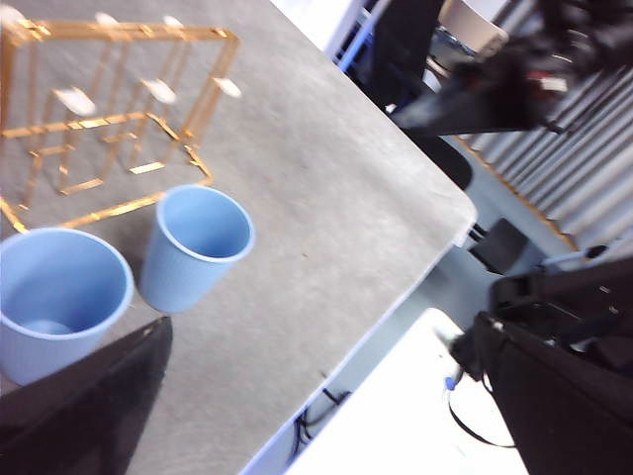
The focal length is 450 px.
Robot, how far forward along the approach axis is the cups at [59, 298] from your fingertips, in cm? ~19.7 centimeters
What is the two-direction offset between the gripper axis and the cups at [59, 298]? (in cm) left: 20.5 centimeters, then down: 9.5 centimeters
